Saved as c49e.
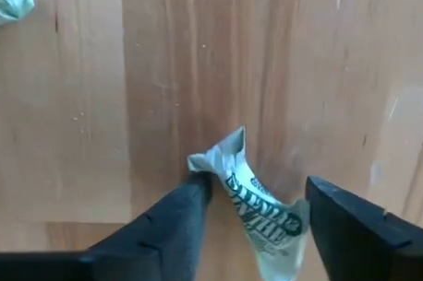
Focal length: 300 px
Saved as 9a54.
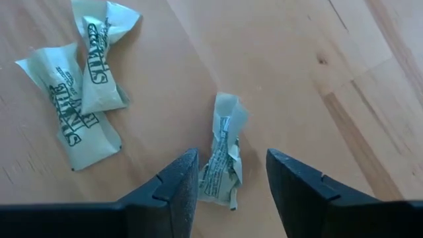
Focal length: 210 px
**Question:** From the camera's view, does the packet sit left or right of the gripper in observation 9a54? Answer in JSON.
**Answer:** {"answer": "left"}

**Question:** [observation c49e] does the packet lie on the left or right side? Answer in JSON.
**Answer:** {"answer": "right"}

